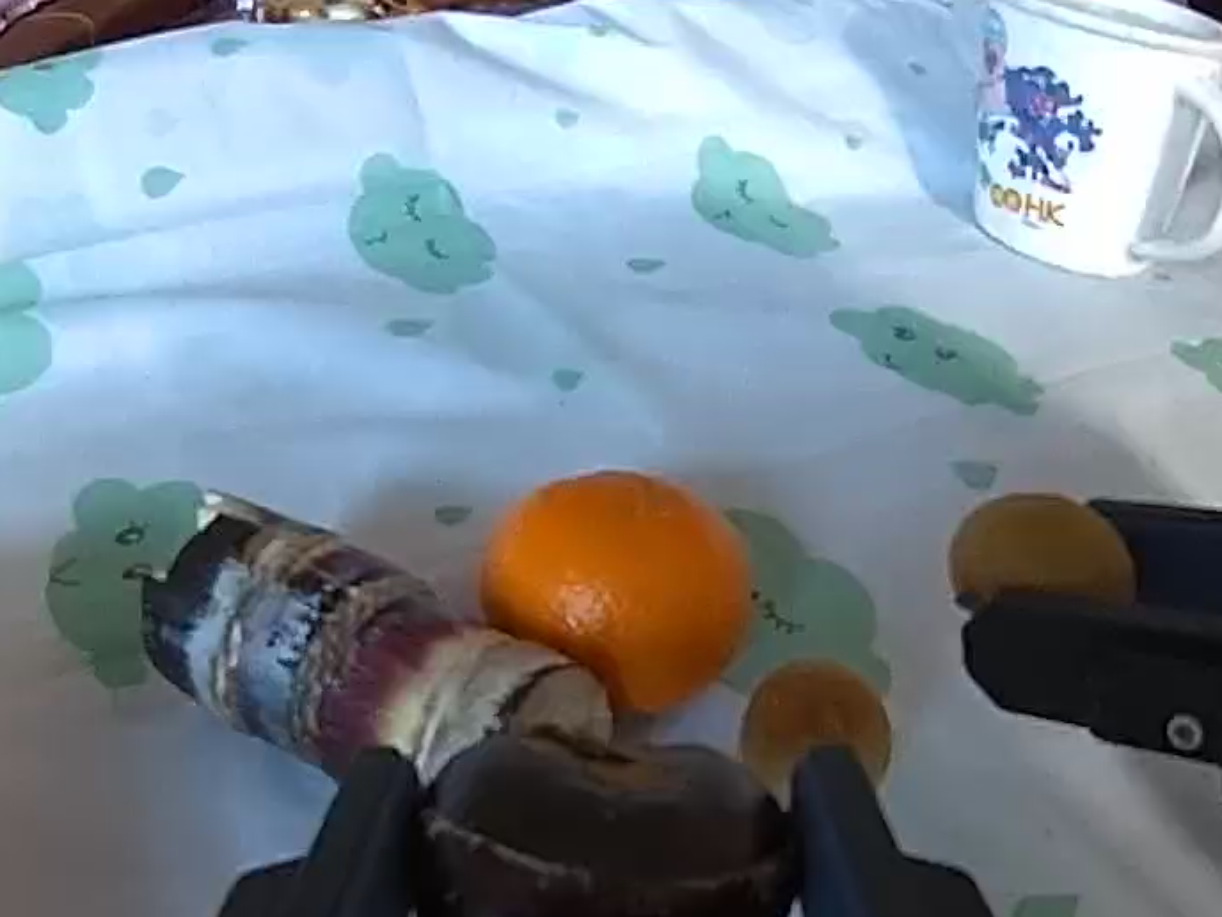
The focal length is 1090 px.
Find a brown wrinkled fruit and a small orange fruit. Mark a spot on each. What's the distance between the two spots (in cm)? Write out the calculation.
Brown wrinkled fruit: pixel (1023, 539), depth ≈ 15.1 cm
Small orange fruit: pixel (618, 571), depth ≈ 17.8 cm
Offset in the image plane ≈ 5.9 cm
Depth offset = 17.8 − 15.1 = 2.7 cm
Total distance = √(offset in the image plane² + depth offset²) = √(5.9² + 2.7²) = 6.5 cm
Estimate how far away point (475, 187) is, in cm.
35.8
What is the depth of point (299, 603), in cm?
16.5
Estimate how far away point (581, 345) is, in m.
0.290
